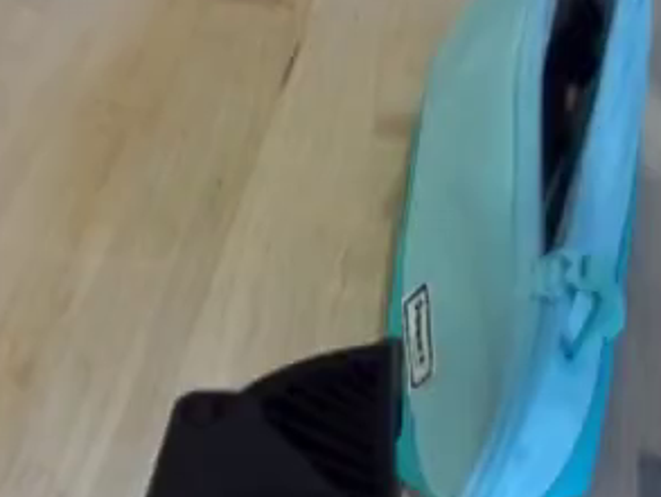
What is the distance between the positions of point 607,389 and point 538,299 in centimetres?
8.3

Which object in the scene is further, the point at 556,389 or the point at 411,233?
the point at 411,233

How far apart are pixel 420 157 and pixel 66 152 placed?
16.3cm

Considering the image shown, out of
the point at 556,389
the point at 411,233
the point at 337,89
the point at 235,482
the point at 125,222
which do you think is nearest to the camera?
the point at 235,482

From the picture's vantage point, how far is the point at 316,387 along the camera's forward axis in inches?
5.88

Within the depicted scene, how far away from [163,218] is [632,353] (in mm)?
197

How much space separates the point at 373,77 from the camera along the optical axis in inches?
15.03

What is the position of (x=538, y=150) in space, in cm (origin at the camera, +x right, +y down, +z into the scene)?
(6.0, -2.8, 23.4)

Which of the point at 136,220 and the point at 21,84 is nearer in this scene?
the point at 136,220

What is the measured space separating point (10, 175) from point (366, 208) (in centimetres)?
14.9

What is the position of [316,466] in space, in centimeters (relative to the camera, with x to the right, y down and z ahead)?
(-0.2, 3.3, 12.3)

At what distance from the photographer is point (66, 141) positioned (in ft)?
1.210

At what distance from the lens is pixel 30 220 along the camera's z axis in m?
0.350

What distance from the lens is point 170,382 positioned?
31.1 centimetres

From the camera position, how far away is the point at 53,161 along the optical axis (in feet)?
1.193

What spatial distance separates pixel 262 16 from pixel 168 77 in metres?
0.056

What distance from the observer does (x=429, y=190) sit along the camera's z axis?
0.267m

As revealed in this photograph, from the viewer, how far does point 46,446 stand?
302 millimetres

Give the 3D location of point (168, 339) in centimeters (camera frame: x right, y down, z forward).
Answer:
(-6.1, 3.5, 32.0)

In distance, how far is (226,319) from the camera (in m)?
0.324

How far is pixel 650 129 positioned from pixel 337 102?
143 mm

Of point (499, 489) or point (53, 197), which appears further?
point (53, 197)

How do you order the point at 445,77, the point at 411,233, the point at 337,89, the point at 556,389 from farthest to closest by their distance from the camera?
the point at 337,89
the point at 445,77
the point at 411,233
the point at 556,389
